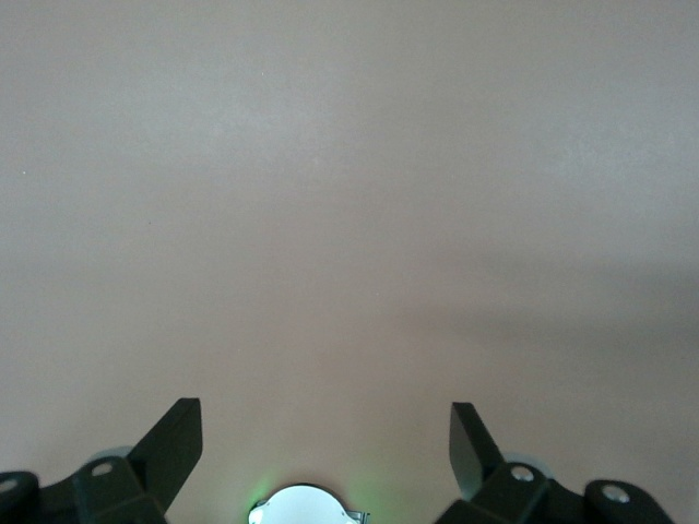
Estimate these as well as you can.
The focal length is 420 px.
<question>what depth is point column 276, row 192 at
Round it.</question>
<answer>Estimated at 60 centimeters.</answer>
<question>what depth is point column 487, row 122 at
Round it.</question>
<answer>Estimated at 57 centimeters.</answer>
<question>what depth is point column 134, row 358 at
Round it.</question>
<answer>Estimated at 67 centimeters.</answer>
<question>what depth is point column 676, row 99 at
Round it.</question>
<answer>Estimated at 55 centimeters.</answer>
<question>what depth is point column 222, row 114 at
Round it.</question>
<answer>Estimated at 59 centimeters.</answer>
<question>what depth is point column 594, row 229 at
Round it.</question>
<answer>Estimated at 59 centimeters.</answer>
